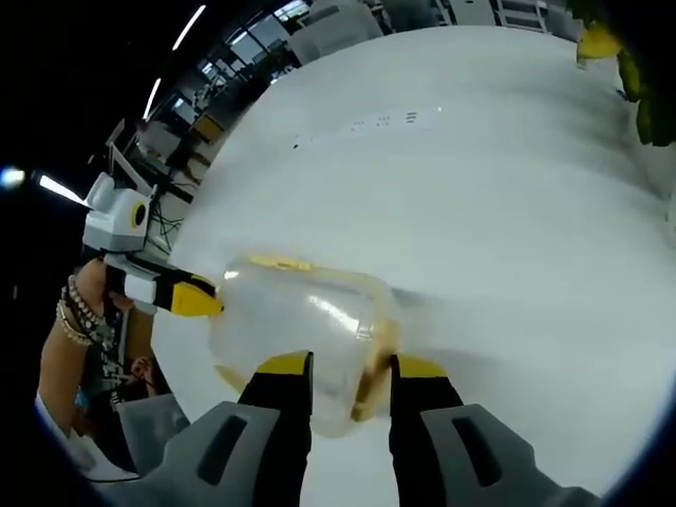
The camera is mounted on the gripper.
The range from the camera to the yellowish latch at [380, 359] is 110 mm.
The image puts the surface at [532, 315] at a depth of 125 mm.
The surface at [528, 189] has a depth from the camera of 154 mm.
The depth of the surface at [473, 86] is 224 mm.
Looking through the camera, the surface at [436, 168] is about 210 mm away.
